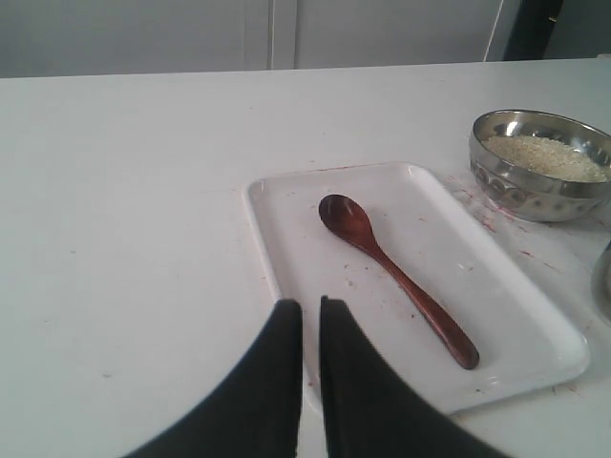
Q: Estimate the camera's range to the spot at pixel x=581, y=440. Reply in plain English.
A: The depth at the spot at pixel x=581, y=440 is 33.4 centimeters.
Q: Tell me the distance from the viewpoint to the spot at pixel x=455, y=328. Reply in plain English.
A: The spot at pixel x=455, y=328 is at a depth of 37.7 centimeters.
Q: Of the two, the spot at pixel x=383, y=61 and the spot at pixel x=142, y=21, which one is farther back? Reply in plain English.
A: When the spot at pixel x=383, y=61 and the spot at pixel x=142, y=21 are compared by camera distance, the farther is the spot at pixel x=383, y=61.
Q: What is the direct line distance between the spot at pixel x=455, y=328 and the spot at pixel x=432, y=238? Reply in plain English.
A: The distance of the spot at pixel x=455, y=328 from the spot at pixel x=432, y=238 is about 11.4 centimeters.
Q: Would you say the spot at pixel x=532, y=260 is behind the spot at pixel x=533, y=73, depth-wise, from the camera's view? (Y/N)
A: N
Q: At what distance from the camera does the spot at pixel x=432, y=238 appear? Reply in plain English.
A: The estimated depth of the spot at pixel x=432, y=238 from the camera is 47.0 centimeters.
Q: What distance separates the spot at pixel x=142, y=21 from the spot at pixel x=383, y=61? Reply in plain English.
A: Between the spot at pixel x=142, y=21 and the spot at pixel x=383, y=61, the distance is 46.5 centimeters.
